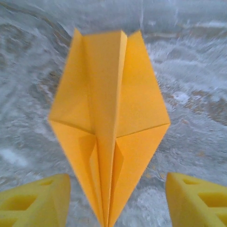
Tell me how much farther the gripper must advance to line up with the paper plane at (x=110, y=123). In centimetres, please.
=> 6.6 cm.
